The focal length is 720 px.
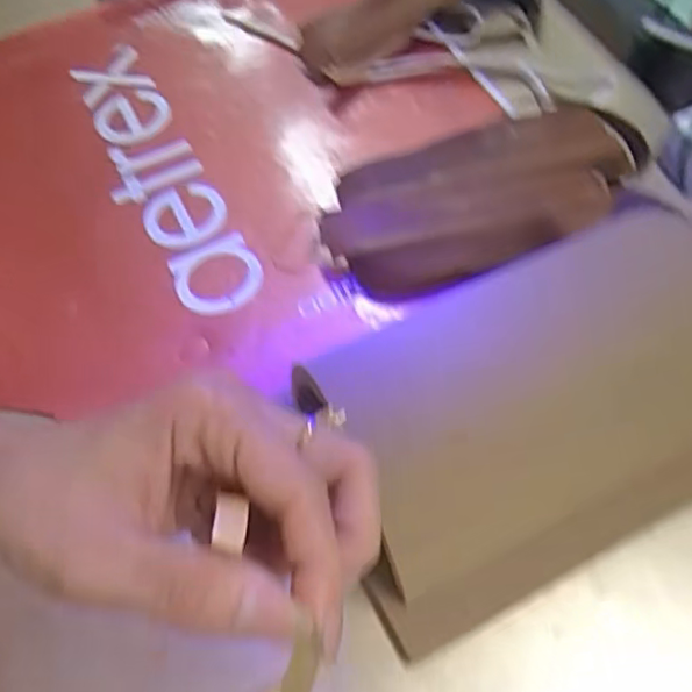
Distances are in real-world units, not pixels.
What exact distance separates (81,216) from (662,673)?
44.0 cm

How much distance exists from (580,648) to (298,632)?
222mm

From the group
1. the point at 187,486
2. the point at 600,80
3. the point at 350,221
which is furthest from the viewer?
the point at 600,80

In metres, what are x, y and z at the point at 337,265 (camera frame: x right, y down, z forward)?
(-0.005, -0.052, 0.467)

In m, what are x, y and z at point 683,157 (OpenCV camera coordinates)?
(0.209, -0.117, 0.447)

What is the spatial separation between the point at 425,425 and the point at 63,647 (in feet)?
0.679

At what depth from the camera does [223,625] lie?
17.1 cm

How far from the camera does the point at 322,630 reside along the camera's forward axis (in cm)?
17.2

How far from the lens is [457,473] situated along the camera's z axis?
33.6 centimetres

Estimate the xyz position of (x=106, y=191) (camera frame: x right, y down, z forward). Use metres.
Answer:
(-0.167, -0.108, 0.506)

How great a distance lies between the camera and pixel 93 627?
354mm

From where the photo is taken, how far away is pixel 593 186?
1.501ft

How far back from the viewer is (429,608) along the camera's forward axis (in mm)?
345

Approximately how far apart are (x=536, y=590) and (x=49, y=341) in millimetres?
324

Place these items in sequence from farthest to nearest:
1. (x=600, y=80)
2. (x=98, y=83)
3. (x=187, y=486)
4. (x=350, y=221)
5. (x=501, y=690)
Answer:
(x=98, y=83)
(x=600, y=80)
(x=350, y=221)
(x=501, y=690)
(x=187, y=486)

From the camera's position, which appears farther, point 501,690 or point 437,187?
point 437,187

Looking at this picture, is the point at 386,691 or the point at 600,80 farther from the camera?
the point at 600,80

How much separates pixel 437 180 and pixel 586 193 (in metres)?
0.095

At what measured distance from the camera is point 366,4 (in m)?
0.549

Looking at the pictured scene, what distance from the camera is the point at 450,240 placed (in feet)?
1.444

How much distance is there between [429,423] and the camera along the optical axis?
330 mm

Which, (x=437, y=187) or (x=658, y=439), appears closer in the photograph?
(x=658, y=439)

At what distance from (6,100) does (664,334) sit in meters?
0.516
